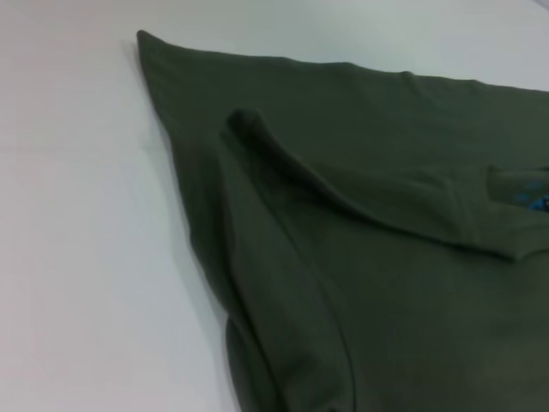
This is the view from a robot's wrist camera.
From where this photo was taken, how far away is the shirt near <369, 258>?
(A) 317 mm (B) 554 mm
(A)
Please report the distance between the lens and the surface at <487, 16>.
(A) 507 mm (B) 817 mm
(B)
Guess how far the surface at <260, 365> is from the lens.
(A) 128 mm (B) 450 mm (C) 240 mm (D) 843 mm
(C)
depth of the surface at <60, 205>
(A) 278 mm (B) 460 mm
(A)
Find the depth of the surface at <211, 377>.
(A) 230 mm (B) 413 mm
(A)
